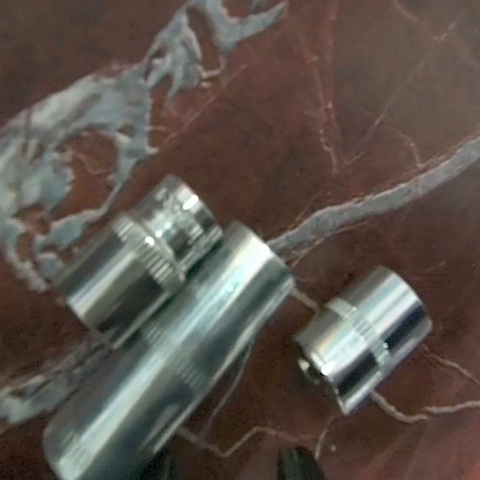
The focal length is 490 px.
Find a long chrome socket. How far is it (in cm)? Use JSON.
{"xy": [120, 418], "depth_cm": 7.9}
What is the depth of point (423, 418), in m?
0.13
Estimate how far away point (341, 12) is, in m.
0.10
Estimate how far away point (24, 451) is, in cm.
8.8
